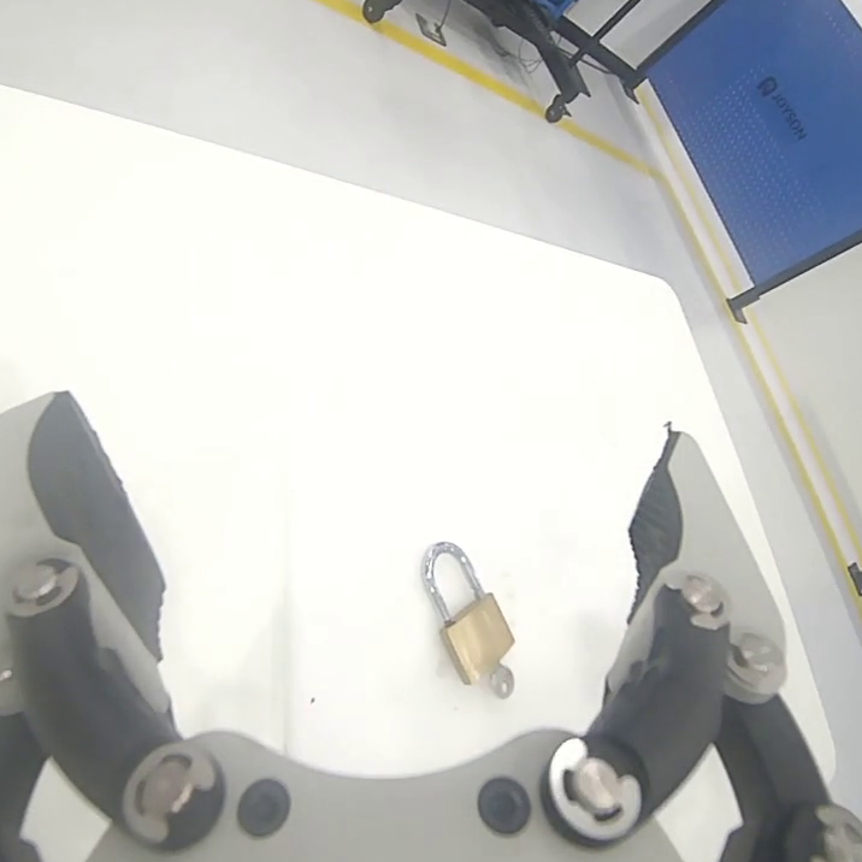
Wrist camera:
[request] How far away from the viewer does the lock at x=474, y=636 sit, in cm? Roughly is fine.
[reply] about 34 cm
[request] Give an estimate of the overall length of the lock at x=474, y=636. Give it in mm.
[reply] about 99 mm
